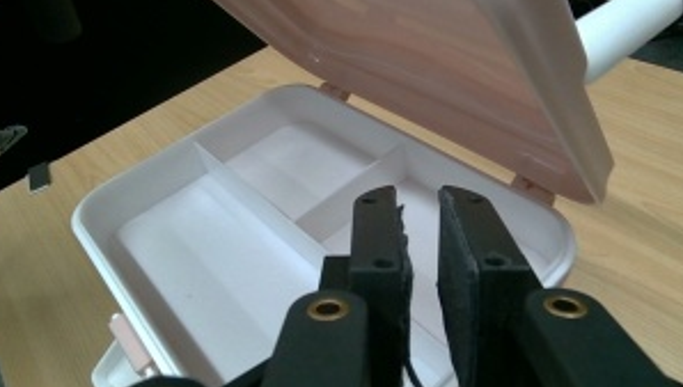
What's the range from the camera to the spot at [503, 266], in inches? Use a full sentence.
The estimated depth of the spot at [503, 266] from the camera is 2.9 inches.
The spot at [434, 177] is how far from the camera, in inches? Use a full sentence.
Along the camera's viewing axis, the spot at [434, 177] is 9.9 inches out.
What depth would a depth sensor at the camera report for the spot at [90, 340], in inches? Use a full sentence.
The distance from the camera to the spot at [90, 340] is 14.7 inches.
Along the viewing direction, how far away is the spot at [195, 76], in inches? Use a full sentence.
By my estimate, the spot at [195, 76] is 38.8 inches from the camera.
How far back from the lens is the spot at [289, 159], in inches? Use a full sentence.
From where the picture was taken, the spot at [289, 159] is about 12.1 inches away.
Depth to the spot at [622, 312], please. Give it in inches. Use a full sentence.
Looking through the camera, the spot at [622, 312] is about 11.8 inches away.
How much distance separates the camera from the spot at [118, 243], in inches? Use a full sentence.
The spot at [118, 243] appears at a camera distance of 10.9 inches.
